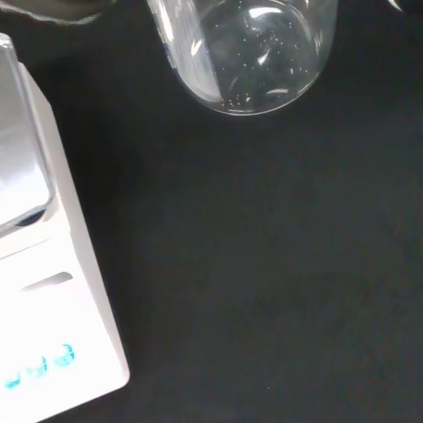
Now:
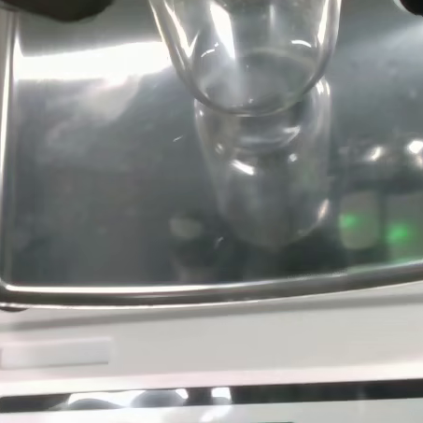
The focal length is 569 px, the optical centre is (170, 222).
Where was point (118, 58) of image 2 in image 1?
out of view
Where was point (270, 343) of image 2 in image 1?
out of view
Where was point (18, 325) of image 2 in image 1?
out of view
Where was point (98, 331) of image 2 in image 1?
out of view
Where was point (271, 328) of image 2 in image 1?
out of view
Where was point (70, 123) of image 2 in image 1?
out of view
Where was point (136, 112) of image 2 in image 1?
out of view
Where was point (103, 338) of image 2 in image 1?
out of view
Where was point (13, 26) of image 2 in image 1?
out of view
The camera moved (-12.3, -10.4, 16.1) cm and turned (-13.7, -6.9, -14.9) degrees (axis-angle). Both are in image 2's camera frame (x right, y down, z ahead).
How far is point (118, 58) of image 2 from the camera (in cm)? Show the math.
In image 1: out of view, so can't triangulate
Depth by eye ≈ 21.1 cm
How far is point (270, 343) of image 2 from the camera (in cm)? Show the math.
In image 1: out of view, so can't triangulate
Depth by eye ≈ 18.1 cm
